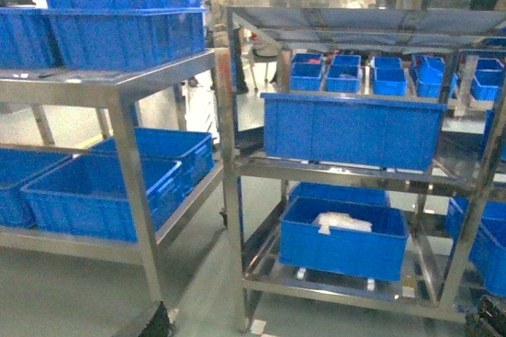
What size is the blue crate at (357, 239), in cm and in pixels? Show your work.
True size ≈ 40.6 cm
Endpoints: (281, 228), (405, 247)
Size in the image = √((405 − 281)² + (247 − 228)²) = 125 px
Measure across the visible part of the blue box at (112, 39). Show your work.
True size ≈ 49.6 cm
Endpoints: (57, 40), (204, 39)
Size in the image = √((204 − 57)² + (40 − 39)²) = 147 px
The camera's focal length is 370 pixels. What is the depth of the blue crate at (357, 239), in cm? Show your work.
Distance from the camera = focal length × true size ÷ size in the image = 370 × 40.6 ÷ 125 = 120.2 cm
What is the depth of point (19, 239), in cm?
124.5
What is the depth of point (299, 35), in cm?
120.6
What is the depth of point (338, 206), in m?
1.480
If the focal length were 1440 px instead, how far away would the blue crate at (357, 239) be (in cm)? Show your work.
Distance from the camera = focal length × true size ÷ size in the image = 1440 × 40.6 ÷ 125 = 467.7 cm
